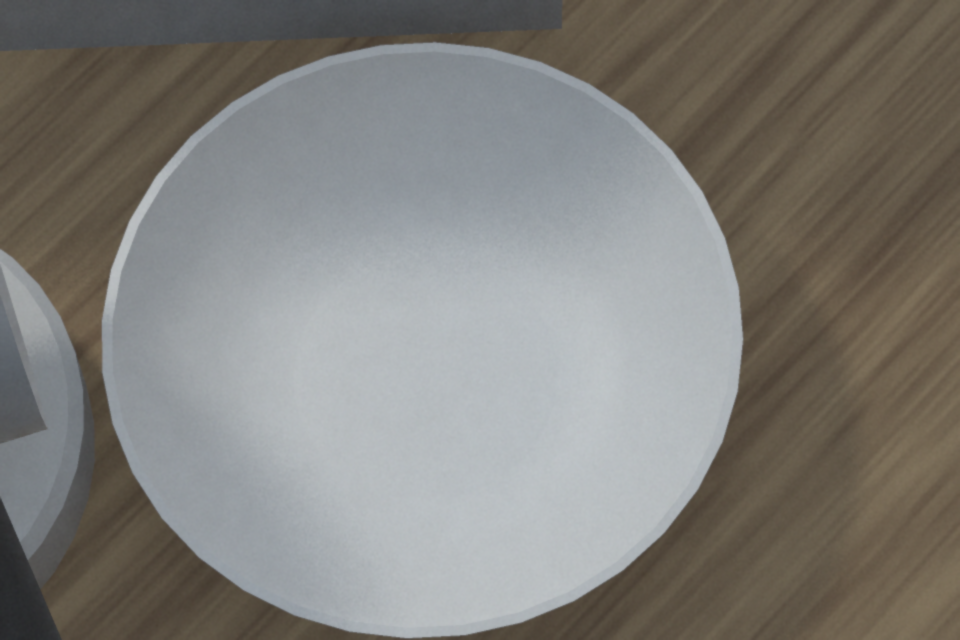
Prompt: i need the depth for point x=316, y=351
Response: about 41.0 inches

Prompt: Depth of the bowl at x=421, y=340 from the viewer?
Response: about 41.0 inches

Prompt: Does point x=440, y=182 fall at a range of less than 50 inches from the camera? Answer yes or no.
Response: yes

Prompt: distance from camera to point x=669, y=341?
Response: about 40.3 inches

Prompt: What's the z-distance of point x=473, y=235 from the camera?
Response: about 41.5 inches

